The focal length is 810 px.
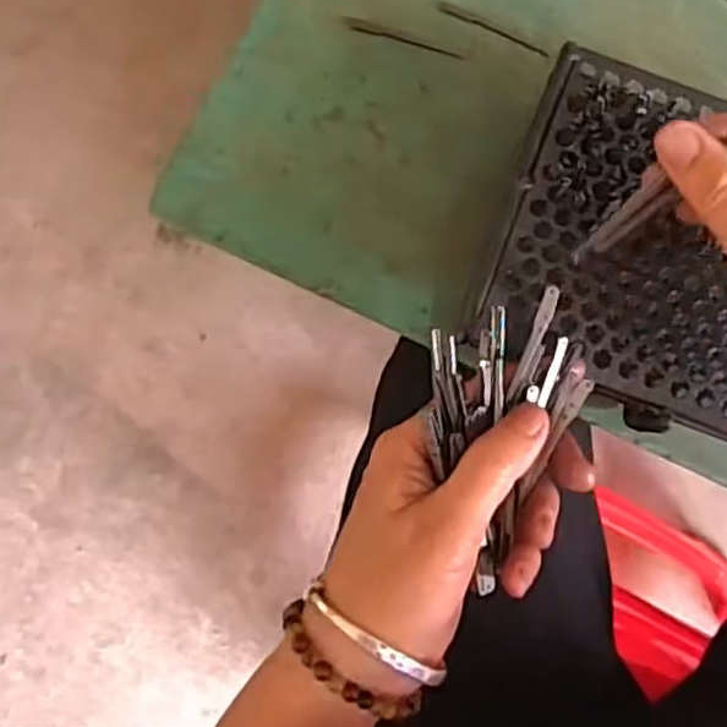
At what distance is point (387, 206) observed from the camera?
413mm

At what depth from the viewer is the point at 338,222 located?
414mm

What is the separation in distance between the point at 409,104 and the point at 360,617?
0.249 meters

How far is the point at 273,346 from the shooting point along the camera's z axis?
41.41 inches

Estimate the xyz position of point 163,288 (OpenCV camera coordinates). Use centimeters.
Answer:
(-24.7, -10.8, 107.2)

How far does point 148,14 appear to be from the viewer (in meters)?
1.063

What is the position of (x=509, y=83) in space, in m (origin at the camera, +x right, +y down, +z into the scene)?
(0.079, -0.151, 0.405)

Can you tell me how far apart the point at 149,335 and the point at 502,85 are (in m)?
0.744

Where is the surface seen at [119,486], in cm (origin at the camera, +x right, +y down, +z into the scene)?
(-28.3, 13.2, 107.0)

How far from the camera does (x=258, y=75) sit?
0.419 metres

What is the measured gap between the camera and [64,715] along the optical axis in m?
1.087

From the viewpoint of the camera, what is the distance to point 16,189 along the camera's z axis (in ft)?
3.553

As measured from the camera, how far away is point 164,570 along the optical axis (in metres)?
1.066

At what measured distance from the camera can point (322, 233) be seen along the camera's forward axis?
16.40 inches
